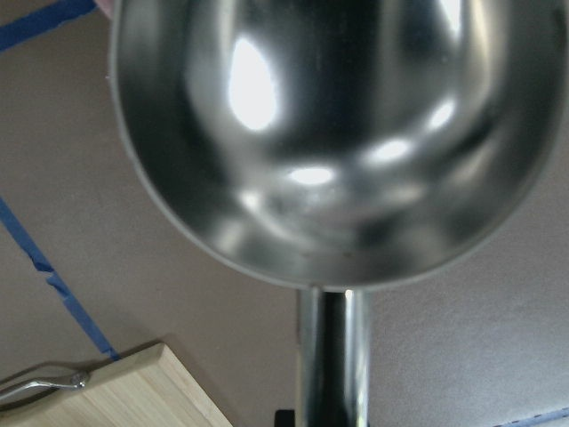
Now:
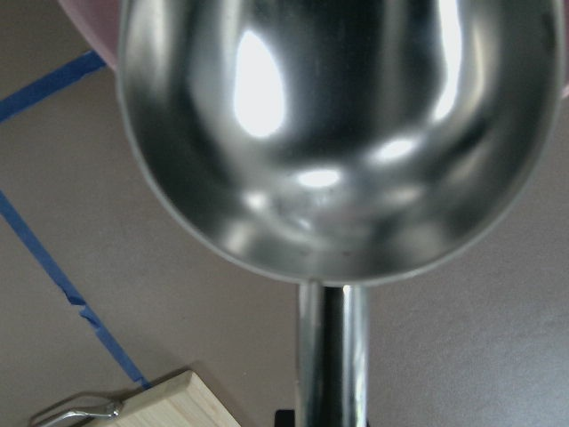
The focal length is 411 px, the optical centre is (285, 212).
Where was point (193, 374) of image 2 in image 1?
[165, 347]
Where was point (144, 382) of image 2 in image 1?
[113, 353]
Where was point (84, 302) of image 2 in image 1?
[51, 269]
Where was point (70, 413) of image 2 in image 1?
[33, 383]
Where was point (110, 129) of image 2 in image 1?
[88, 85]
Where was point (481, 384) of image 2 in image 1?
[449, 364]
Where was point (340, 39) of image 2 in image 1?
moved
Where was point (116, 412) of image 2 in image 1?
[82, 383]
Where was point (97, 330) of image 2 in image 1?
[65, 299]
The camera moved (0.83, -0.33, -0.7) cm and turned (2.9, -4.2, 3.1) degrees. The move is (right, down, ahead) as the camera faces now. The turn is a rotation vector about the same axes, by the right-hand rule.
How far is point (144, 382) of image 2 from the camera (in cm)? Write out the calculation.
Same point in image 1: (113, 353)
Lens distortion: small
Corrected for the turn = (113, 353) rotated by (-2.9, 4.2, -3.1) degrees = (153, 381)
Shift in x = 153 − 144 = 9 px, too small to triangulate
Depth by eye ≈ 30.4 cm
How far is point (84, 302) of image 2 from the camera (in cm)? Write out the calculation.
Same point in image 1: (51, 269)
Lens distortion: small
Corrected for the turn = (51, 269) rotated by (-2.9, 4.2, -3.1) degrees = (91, 299)
Shift in x = 91 − 84 = 7 px, too small to triangulate
Depth by eye ≈ 27.8 cm
